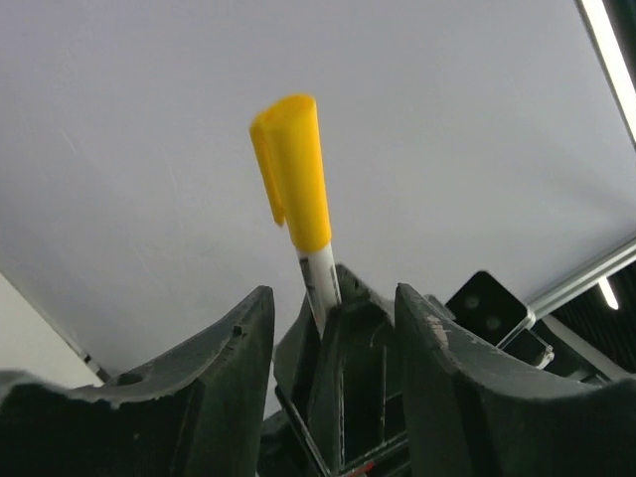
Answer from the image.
Measured sideways from the fingers, the position of the marker is 1cm to the left.
